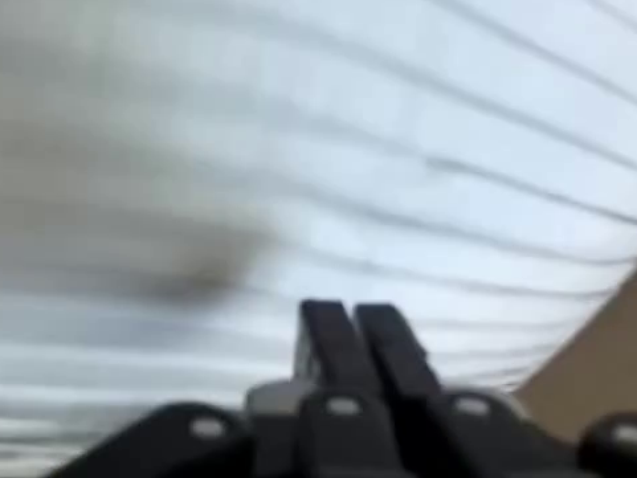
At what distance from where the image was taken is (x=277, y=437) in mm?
127

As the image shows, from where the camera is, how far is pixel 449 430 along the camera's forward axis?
5.16 inches

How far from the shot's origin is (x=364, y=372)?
145mm

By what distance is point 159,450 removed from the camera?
114 millimetres

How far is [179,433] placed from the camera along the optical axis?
11.8 cm

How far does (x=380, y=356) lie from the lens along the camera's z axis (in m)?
0.156

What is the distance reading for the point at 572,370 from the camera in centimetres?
48.9
